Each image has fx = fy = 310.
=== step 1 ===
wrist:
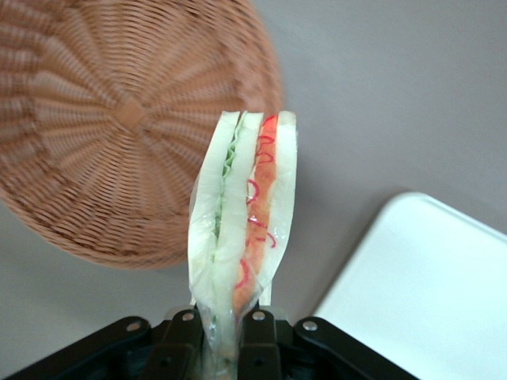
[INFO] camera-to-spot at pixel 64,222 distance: 12.3 inches
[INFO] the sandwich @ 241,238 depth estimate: 5.1 inches
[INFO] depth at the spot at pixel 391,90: 11.5 inches
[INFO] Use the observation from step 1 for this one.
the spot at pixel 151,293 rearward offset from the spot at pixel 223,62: 3.3 inches
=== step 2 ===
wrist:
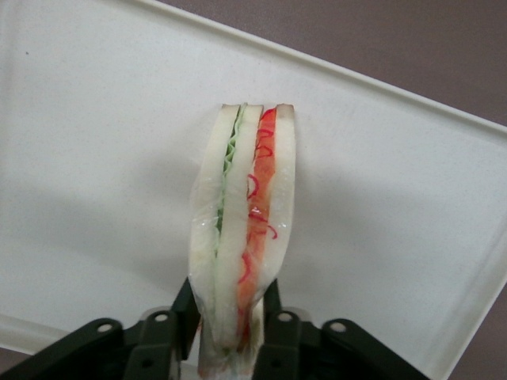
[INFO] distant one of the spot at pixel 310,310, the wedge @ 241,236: The spot at pixel 310,310
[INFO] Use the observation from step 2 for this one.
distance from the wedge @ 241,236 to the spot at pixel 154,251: 4.3 inches
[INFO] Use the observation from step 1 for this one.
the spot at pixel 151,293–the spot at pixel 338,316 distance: 8.8 inches
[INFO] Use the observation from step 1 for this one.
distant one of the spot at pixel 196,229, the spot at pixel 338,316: The spot at pixel 338,316
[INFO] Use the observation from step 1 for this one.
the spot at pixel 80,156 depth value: 12.7 inches
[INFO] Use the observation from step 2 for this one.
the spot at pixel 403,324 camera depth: 9.4 inches
